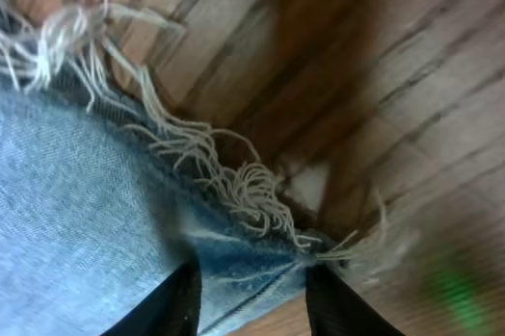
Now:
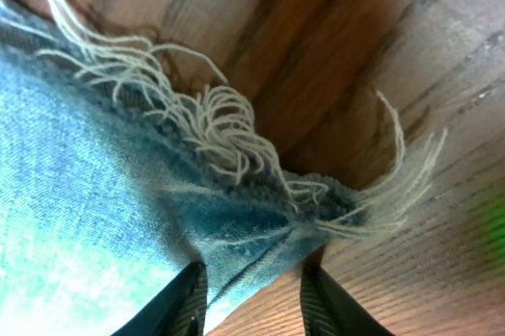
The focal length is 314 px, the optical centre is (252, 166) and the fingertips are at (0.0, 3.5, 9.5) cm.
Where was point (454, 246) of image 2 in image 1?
[412, 302]
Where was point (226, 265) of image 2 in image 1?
[225, 300]
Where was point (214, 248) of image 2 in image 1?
[216, 285]
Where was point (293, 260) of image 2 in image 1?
[289, 294]
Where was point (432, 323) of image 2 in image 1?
out of view
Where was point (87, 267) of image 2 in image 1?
[89, 291]
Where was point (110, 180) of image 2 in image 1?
[142, 220]
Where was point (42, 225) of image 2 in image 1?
[63, 250]
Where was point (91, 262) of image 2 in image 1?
[95, 287]
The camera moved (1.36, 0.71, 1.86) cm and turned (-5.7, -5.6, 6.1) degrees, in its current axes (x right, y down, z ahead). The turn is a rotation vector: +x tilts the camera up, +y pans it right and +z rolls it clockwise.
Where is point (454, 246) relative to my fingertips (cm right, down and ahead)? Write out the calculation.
Match in image 1: (412, 302)
Lens distortion: small
With the camera's turn undone = (412, 302) rotated by (5.7, 5.6, -6.1) degrees = (459, 254)
Parallax in y = 254 - 246 = 8 px, too small to triangulate
Depth by eye: about 7.9 cm
Right of the camera = (x - centre x) * depth / focal length = (454 - 252) * 7.9 / 314 = 5.1 cm
Down from the camera = (y - centre y) * depth / focal length = (246 - 166) * 7.9 / 314 = 2.0 cm
From the fingertips = (right, down, depth) - fingertips = (5.1, 2.0, 7.9) - (0.0, 3.5, 9.5) = (5.1, -1.5, -1.6) cm
Would closing now pinch that exact spot? no
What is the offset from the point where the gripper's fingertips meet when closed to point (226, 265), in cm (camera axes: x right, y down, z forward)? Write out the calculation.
Match in image 1: (225, 300)
Lens distortion: small
With the camera's turn undone = (225, 300) rotated by (5.7, 5.6, -6.1) degrees = (268, 265)
Parallax in x = 268 - 226 = 42 px
Pixels from centre = 268 - 252 = 16 px
Depth = (focal length * move right - pixels from centre * move ahead) / parallax = (314 * 1.36 - 16 * 1.86) / 42 = (427.04 - 29.76) / 42 = 397.28 / 42 = 9.5 cm
Right of the camera = (x - centre x) * depth / focal length = (226 - 252) * 9.5 / 314 = -0.8 cm
Down from the camera = (y - centre y) * depth / focal length = (265 - 166) * 9.5 / 314 = 3.0 cm
From the fingertips = (right, down, depth) - fingertips = (-0.8, 3.0, 9.5) - (0.0, 3.5, 9.5) = (-0.8, -0.5, 0.0) cm
Would closing now pinch that exact spot? yes
